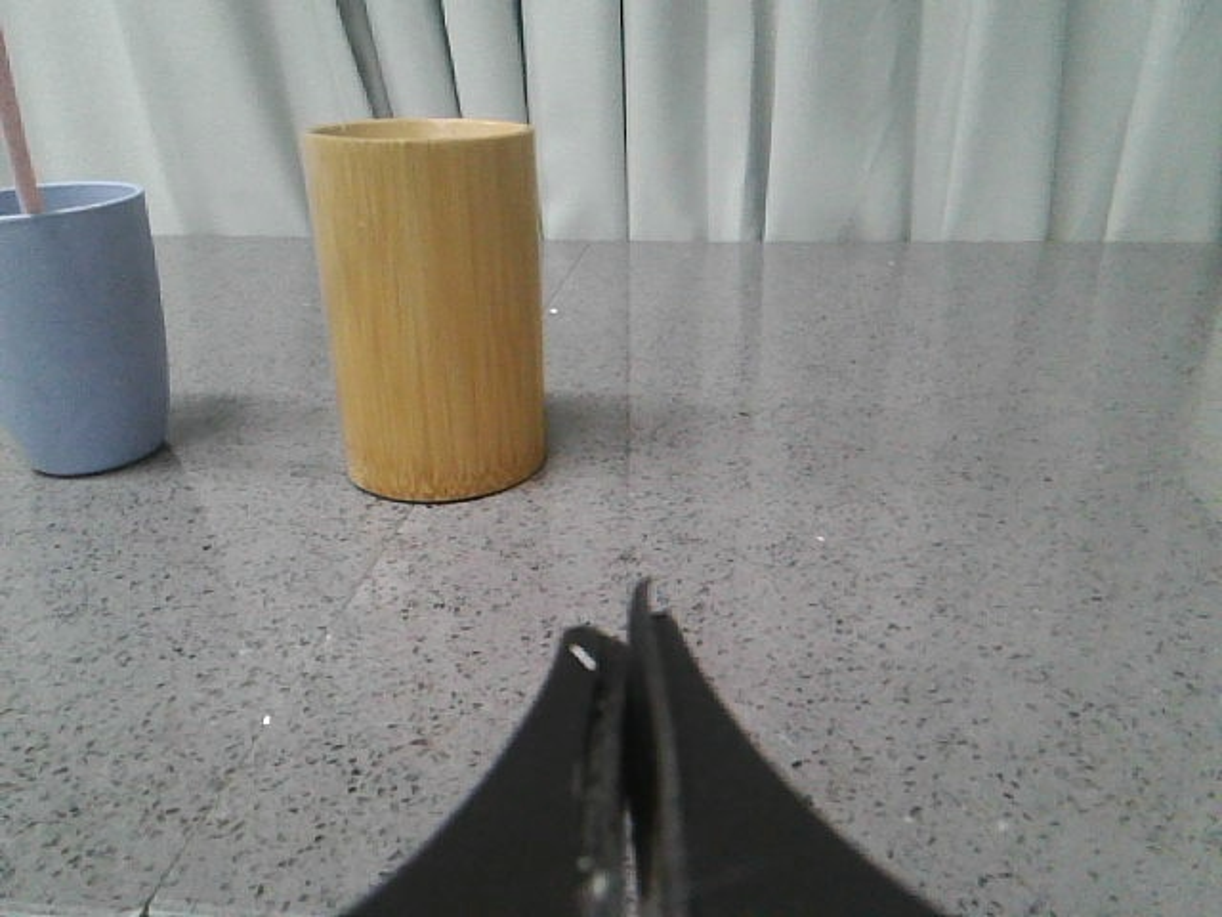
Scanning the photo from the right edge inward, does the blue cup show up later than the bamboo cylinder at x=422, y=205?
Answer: Yes.
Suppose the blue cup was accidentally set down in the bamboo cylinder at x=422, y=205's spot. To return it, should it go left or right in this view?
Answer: Left.
